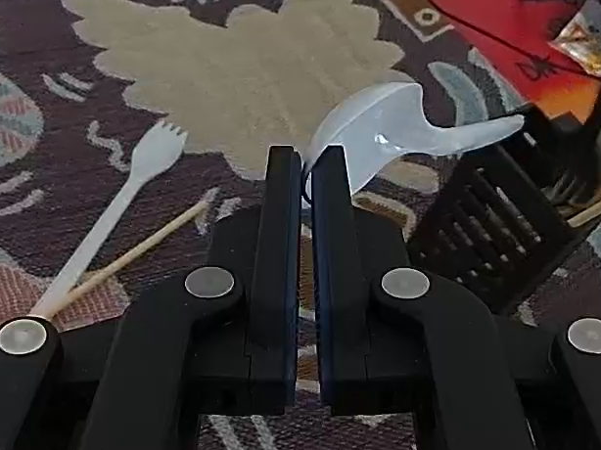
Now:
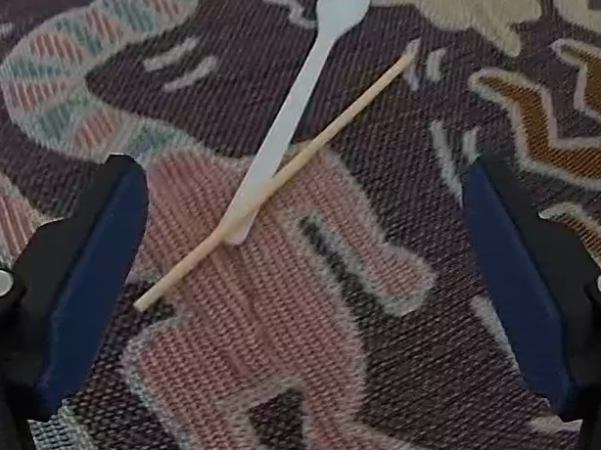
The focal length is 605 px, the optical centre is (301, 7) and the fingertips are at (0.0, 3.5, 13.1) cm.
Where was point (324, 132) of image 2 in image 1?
[113, 264]
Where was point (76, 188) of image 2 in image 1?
out of view
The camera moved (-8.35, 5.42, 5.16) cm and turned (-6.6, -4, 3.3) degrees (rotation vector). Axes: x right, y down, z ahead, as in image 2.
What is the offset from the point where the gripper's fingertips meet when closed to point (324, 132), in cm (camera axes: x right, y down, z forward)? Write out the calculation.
Match in image 1: (113, 264)
Lens distortion: too large to triangulate
Depth by eye ≈ 25.7 cm
Right of the camera = (x - centre x) × depth / focal length = (324 - 301) × 25.7 / 605 = 1.0 cm
Down from the camera = (y - centre y) × depth / focal length = (132 - 7) × 25.7 / 605 = 5.3 cm
Offset = (right, down, depth) - fingertips = (1.0, 5.3, 25.7) - (0.0, 3.5, 13.1) = (1.0, 1.8, 12.6) cm
Is that point where the fingertips would close? no
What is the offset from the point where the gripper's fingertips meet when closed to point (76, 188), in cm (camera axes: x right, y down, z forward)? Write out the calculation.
Match in image 1: out of view, so can't triangulate
Depth by eye ≈ 22.8 cm
Right of the camera ≈ -9.2 cm
Down from the camera ≈ 7.4 cm
Offset = (right, down, depth) - fingertips = (-9.2, 7.4, 22.8) - (0.0, 3.5, 13.1) = (-9.2, 3.9, 9.7) cm
Is that point where the fingertips would close? no
